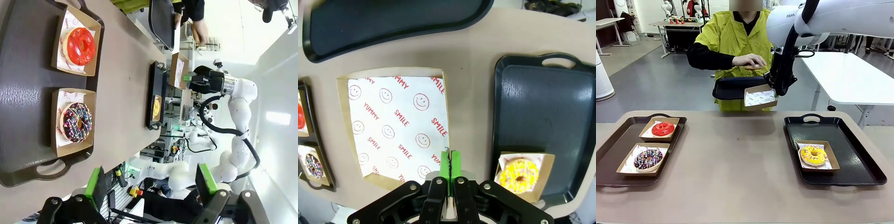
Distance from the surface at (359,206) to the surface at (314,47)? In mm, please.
544

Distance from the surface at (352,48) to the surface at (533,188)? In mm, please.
549

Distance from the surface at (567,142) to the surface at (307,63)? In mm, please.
735

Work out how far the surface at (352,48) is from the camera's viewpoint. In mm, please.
324

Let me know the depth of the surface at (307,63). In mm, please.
350

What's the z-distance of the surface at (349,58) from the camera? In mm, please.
337

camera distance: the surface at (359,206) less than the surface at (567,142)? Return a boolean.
False

